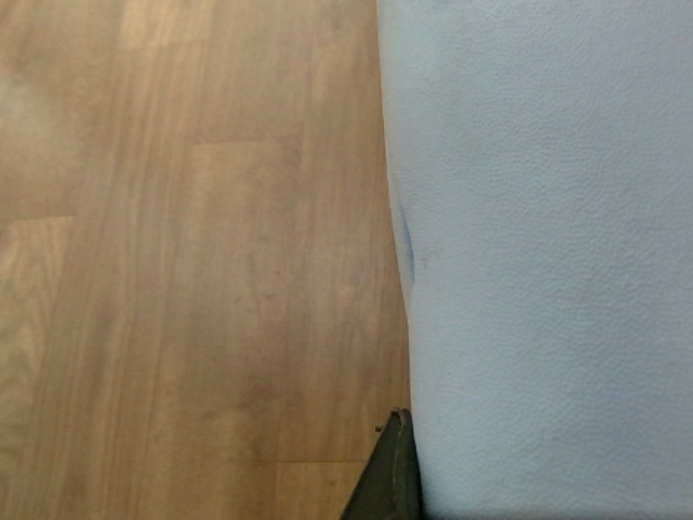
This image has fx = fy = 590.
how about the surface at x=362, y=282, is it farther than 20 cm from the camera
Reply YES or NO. YES
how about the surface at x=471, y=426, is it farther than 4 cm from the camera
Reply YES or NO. YES
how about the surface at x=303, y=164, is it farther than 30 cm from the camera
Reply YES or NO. YES
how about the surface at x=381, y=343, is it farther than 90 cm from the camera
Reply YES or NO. NO
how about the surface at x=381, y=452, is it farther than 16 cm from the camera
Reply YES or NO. NO
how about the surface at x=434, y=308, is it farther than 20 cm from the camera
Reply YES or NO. NO
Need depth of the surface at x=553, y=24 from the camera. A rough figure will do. It's roughly 9 cm from the lens.
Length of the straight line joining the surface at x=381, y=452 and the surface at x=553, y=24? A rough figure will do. About 7 cm apart.
